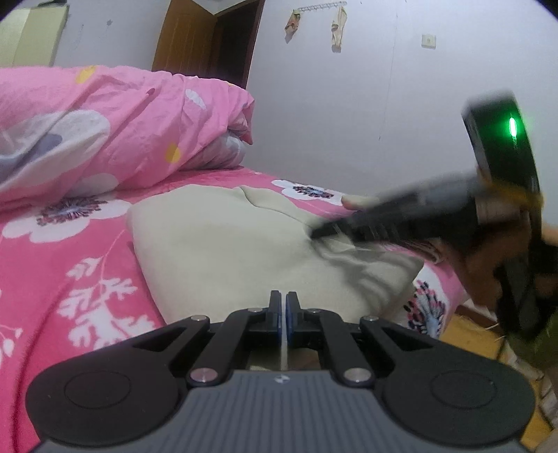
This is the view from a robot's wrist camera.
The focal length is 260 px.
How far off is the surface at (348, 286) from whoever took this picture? about 18.6 cm
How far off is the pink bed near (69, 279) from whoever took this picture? about 18.0 cm
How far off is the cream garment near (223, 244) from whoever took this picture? about 19.9 cm
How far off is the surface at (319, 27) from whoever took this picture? about 130.6 cm
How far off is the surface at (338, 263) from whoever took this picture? about 21.1 cm
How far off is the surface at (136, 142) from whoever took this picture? about 41.9 cm
